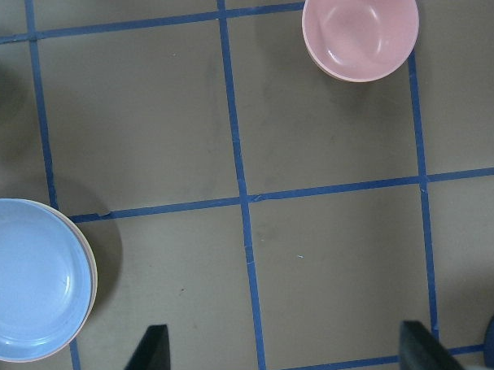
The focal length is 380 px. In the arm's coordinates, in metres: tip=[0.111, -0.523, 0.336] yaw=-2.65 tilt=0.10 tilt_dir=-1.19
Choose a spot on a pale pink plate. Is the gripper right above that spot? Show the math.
Pale pink plate: at (358, 40)
Going straight down, the gripper lands at: (261, 241)
Error right in the picture ≈ 0.128 m
Error up in the picture ≈ 0.258 m
Picture right, in the arm's axes = (cos(yaw), sin(yaw)) = (cos(-2.65), sin(-2.65)) = (-0.882, -0.472)
Picture up, in the arm's axes = (-sin(yaw), cos(yaw)) = (0.472, -0.882)
Move = error right · picture right + error up · picture up = 0.128 · (-0.882, -0.472) + 0.258 · (0.472, -0.882) = (0.009, -0.288) m
New position = tip + move = (0.111, -0.523) + (0.009, -0.288) = (0.120, -0.811) m
Distance to move = √(0.009² + (-0.288)²) = 0.288 m
Lined up (within 0.02 m)? 0.288 ≥ 0.02, so no
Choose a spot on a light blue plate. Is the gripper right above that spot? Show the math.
Light blue plate: at (41, 276)
Going straight down, the gripper lands at: (261, 241)
Error right in the picture ≈ -0.286 m
Error up in the picture ≈ -0.039 m
Picture right, in the arm's axes = (cos(yaw), sin(yaw)) = (cos(-2.65), sin(-2.65)) = (-0.882, -0.472)
Picture up, in the arm's axes = (-sin(yaw), cos(yaw)) = (0.472, -0.882)
Move = error right · picture right + error up · picture up = -0.286 · (-0.882, -0.472) + (-0.039) · (0.472, -0.882) = (0.234, 0.169) m
New position = tip + move = (0.111, -0.523) + (0.234, 0.169) = (0.345, -0.354) m
Distance to move = √(0.234² + 0.169²) = 0.289 m
Lined up (within 0.02 m)? 0.289 ≥ 0.02, so no
